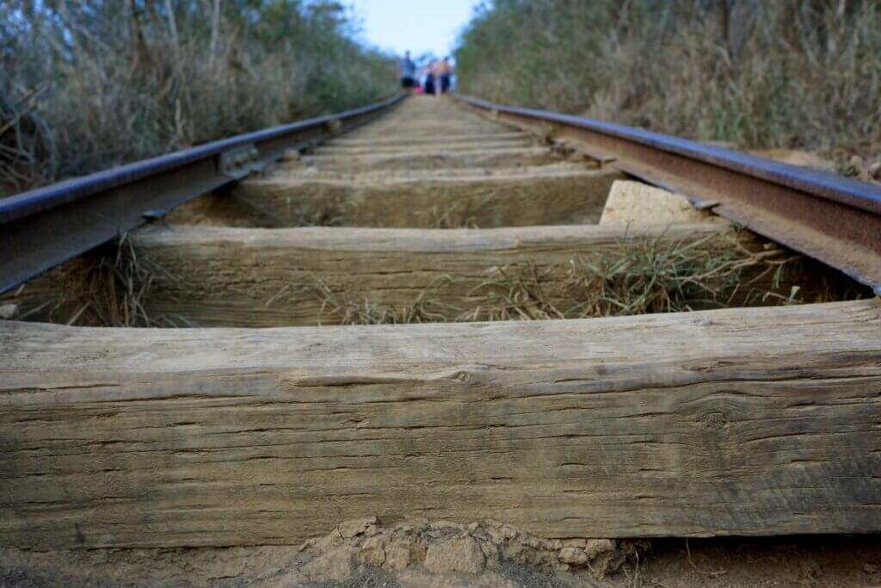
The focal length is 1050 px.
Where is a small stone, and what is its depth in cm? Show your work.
Pixel: (455, 556)
Edge pixels: (426, 556), (483, 555)
Size in pixels = sqrt((483 - 426)^2 + (556 - 555)^2) = 57 px
Actual size: about 5.5 cm
Distance = focal length * actual size / size in pixels = 1050 * 5.5 / 57 = 101.3 cm
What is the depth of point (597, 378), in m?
1.026
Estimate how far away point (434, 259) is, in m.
1.418
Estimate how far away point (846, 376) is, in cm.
101.8
